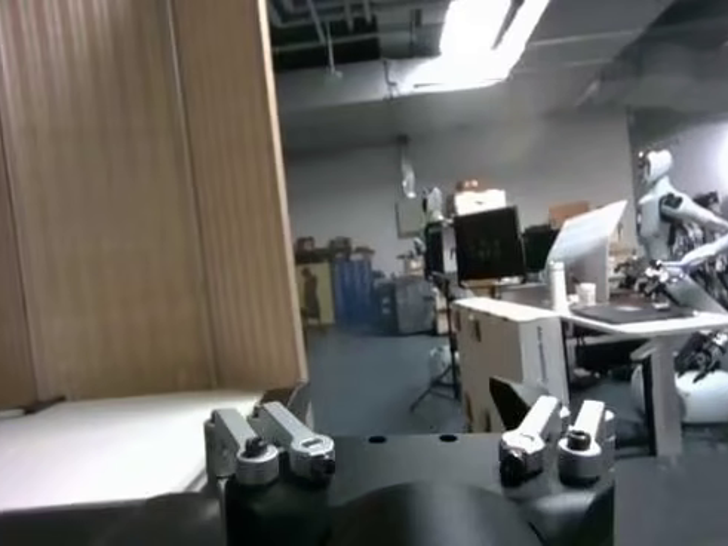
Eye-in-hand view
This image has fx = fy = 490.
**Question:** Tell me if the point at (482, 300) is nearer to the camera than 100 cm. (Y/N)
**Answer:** N

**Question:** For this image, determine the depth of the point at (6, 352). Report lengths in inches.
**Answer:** approximately 59.9 in

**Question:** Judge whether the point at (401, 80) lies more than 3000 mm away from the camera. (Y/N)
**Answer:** Y

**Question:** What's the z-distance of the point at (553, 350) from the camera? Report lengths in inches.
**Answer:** approximately 47.8 in

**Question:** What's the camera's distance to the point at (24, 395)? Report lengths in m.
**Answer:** approximately 1.473 m

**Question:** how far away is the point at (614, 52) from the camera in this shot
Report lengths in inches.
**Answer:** approximately 235.6 in

